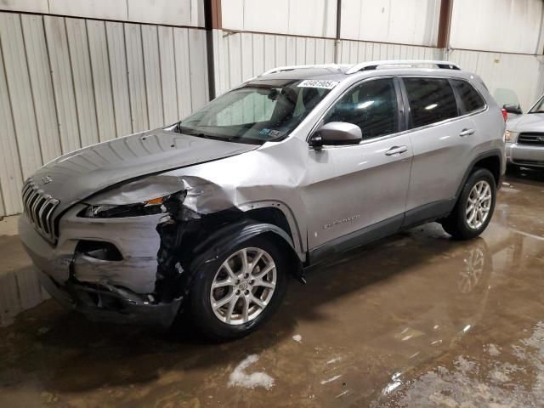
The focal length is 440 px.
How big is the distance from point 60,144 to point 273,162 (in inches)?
150

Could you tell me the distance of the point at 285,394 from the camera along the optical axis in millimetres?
2412

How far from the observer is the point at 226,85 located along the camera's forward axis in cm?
679

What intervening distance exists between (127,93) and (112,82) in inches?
9.6

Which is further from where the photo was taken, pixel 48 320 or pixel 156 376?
pixel 48 320

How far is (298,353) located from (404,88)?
7.54 feet

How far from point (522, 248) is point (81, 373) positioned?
4.19m

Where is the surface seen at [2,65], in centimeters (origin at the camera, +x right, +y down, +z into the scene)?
(-302, -155, 495)

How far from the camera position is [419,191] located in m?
3.82

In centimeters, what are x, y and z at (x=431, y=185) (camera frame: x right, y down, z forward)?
(141, -16, 391)

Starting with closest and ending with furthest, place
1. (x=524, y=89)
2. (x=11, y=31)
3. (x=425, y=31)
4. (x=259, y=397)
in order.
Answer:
(x=259, y=397), (x=11, y=31), (x=425, y=31), (x=524, y=89)

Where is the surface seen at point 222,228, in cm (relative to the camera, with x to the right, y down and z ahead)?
(-30, 15, 267)

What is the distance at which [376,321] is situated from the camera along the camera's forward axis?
10.3 feet

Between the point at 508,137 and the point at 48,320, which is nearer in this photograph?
the point at 48,320

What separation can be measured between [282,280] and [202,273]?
26.4 inches

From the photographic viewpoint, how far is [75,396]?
240cm

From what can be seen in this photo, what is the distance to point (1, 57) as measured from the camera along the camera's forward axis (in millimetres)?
4934

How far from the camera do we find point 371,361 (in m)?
2.69

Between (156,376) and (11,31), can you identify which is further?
(11,31)

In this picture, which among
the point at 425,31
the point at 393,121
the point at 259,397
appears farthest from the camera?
the point at 425,31

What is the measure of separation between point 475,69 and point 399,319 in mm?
9975

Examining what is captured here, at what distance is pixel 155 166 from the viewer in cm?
268

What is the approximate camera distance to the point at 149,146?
3.15 m
